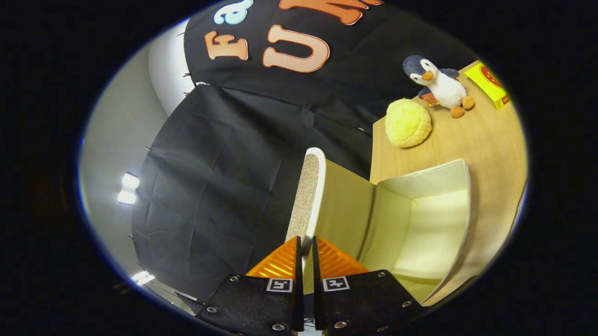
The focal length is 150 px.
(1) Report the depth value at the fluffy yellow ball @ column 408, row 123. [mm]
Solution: About 322 mm.
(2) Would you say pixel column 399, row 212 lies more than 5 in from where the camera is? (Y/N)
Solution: Y.
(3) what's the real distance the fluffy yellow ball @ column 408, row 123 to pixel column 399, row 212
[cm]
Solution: About 26.8 cm, straight-line.
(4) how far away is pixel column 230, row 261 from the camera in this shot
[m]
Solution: About 0.638 m from the camera.
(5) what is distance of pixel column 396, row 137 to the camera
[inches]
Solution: Looks like 14.8 in.
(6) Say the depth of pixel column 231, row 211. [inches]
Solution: Roughly 28.9 in.
